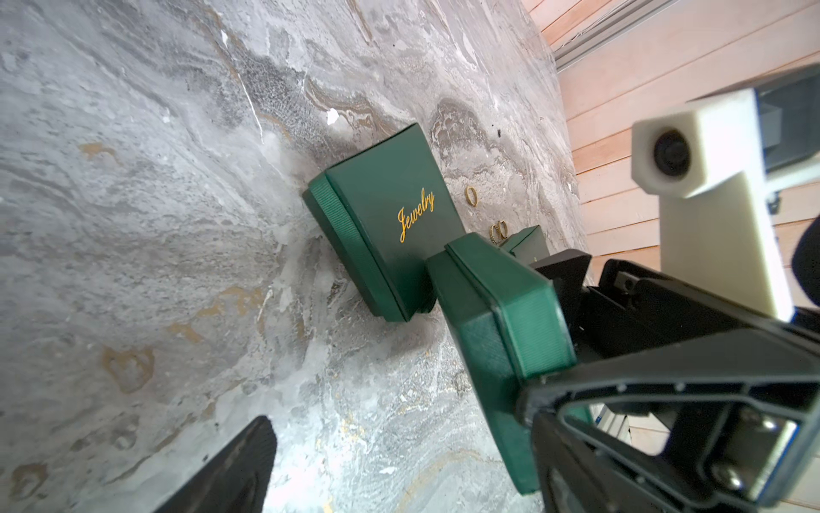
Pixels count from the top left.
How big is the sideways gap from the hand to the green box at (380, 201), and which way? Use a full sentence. The left-right offset of the green box at (380, 201) with respect to the end effector is 0.012 meters to the left.
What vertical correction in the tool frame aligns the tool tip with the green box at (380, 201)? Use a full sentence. In the end effector frame, the vertical misalignment between the approach axis and the green box at (380, 201) is 0.046 meters up.
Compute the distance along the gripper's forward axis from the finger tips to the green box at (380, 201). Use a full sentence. To be level with the green box at (380, 201), the gripper must still advance 0.086 meters.
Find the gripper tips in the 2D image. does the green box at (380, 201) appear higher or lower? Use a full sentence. The green box at (380, 201) is higher in the 2D image.
